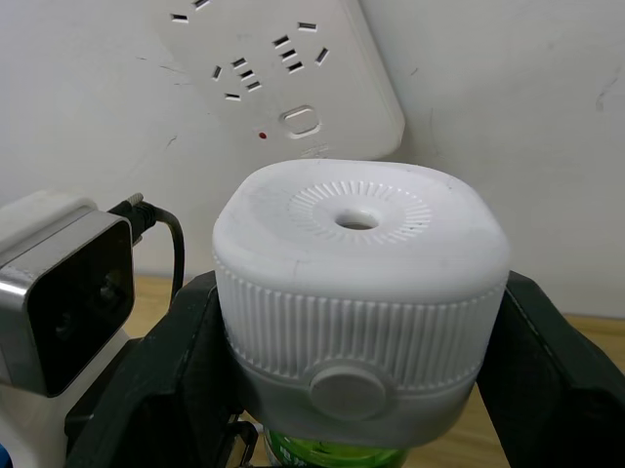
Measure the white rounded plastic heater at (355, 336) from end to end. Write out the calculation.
Actual size ≈ 6.4 cm
Edges: (349, 442), (366, 162)
Apparent size = √((366 - 349)² + (442 - 162)²) = 281 px
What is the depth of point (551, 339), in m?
0.063
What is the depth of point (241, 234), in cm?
6.7
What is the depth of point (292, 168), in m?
0.097
